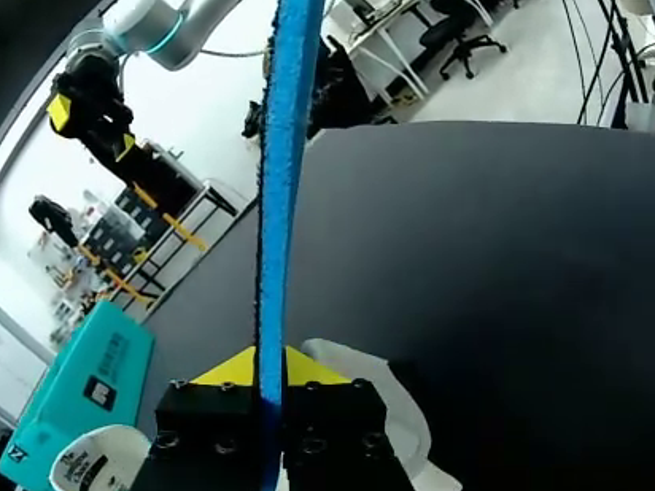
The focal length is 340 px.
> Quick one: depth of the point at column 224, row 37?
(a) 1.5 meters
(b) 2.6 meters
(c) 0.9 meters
b
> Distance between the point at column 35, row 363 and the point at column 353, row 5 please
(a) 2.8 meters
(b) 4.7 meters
b
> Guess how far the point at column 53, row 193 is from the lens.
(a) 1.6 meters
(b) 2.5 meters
b
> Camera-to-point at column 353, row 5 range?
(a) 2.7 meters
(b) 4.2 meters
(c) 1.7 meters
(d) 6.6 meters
a
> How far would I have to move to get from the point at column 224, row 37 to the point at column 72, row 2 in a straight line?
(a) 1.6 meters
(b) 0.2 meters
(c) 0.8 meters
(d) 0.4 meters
a
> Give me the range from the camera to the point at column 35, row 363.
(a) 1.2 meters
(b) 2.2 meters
b
